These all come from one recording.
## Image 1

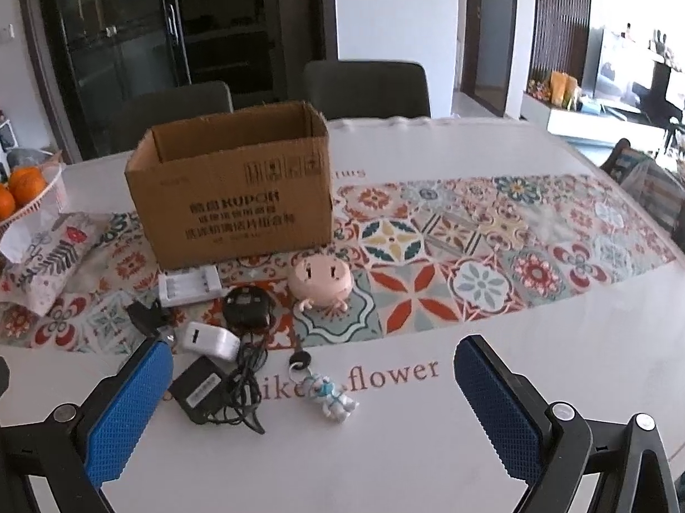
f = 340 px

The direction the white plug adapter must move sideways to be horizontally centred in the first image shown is right.
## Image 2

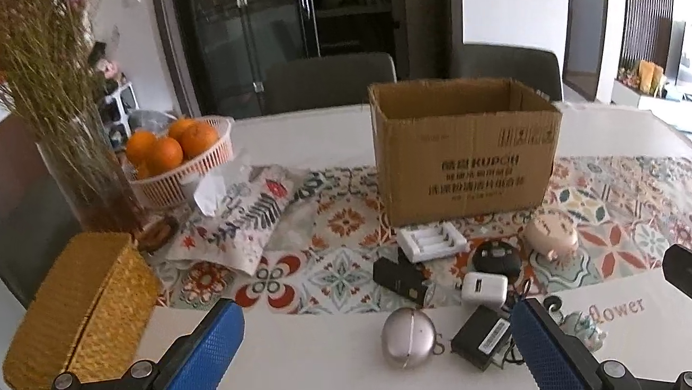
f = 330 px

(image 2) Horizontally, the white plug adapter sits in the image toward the right.
